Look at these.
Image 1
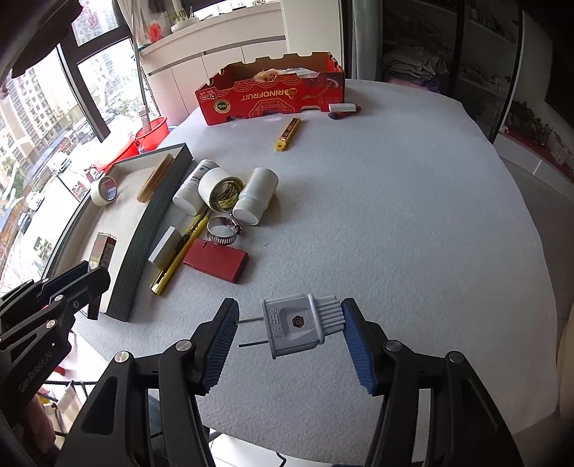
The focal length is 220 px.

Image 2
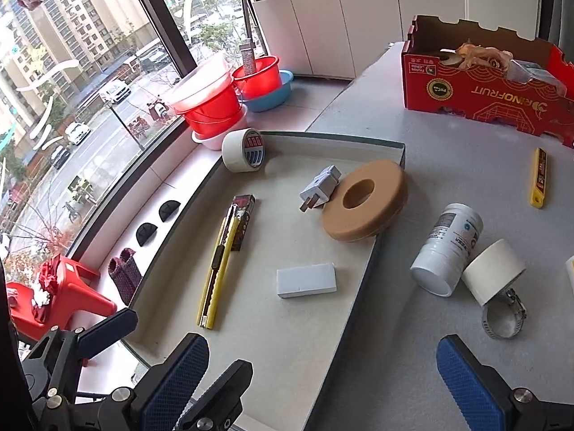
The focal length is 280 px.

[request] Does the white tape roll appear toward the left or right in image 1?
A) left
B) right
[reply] A) left
